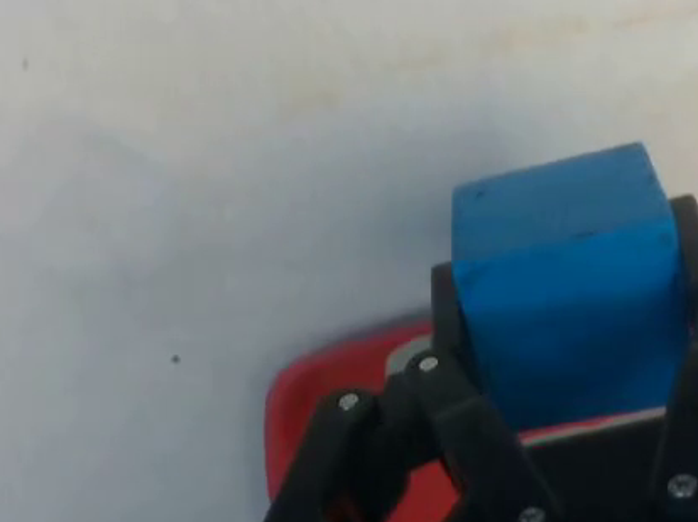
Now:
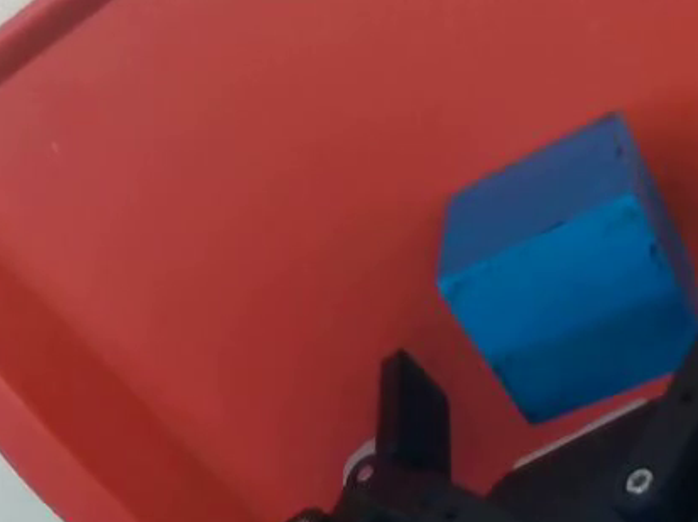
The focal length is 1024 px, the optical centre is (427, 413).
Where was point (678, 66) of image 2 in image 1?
out of view
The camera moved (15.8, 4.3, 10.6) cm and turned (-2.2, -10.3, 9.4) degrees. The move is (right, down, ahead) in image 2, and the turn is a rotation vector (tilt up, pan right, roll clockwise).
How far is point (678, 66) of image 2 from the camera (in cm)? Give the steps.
Same point in image 1: out of view, so can't triangulate
Depth ≈ 25.1 cm
